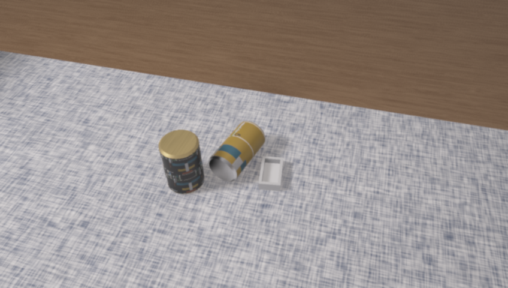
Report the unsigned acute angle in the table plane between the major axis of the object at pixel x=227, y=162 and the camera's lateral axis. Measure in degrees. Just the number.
60

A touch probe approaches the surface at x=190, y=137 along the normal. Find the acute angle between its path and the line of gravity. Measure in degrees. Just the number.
0

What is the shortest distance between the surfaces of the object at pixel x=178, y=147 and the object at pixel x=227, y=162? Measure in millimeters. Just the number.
13

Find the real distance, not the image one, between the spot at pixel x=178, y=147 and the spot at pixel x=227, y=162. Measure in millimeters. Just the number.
99

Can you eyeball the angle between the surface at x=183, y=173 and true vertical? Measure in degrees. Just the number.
0

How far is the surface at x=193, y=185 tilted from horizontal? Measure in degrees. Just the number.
90

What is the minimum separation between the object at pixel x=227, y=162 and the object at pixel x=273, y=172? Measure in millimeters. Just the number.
14

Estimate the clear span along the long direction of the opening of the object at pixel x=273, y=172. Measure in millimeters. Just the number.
61

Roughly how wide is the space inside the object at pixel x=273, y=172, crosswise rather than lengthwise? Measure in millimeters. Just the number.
32

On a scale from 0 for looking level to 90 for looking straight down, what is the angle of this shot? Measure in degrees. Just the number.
45

